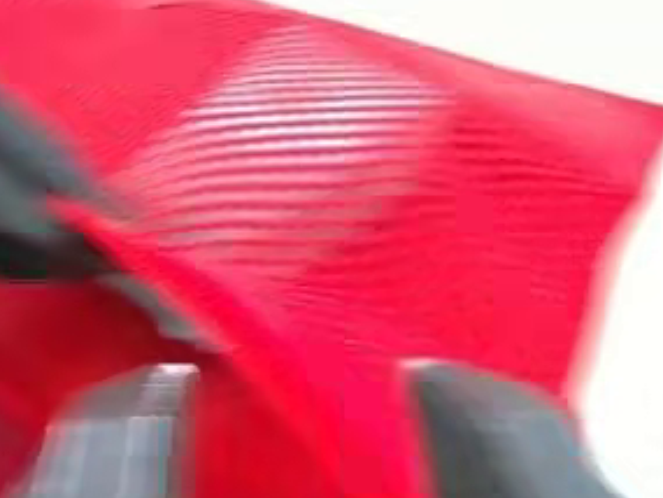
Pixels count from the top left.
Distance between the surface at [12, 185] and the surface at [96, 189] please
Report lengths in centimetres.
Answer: 1.4 cm.
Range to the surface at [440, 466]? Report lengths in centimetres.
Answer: 8.4 cm.
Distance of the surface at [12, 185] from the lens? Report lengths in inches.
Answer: 5.2 in.
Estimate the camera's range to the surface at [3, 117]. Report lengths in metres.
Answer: 0.136 m.
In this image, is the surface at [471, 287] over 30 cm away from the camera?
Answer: No.
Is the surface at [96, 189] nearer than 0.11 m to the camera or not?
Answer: No.
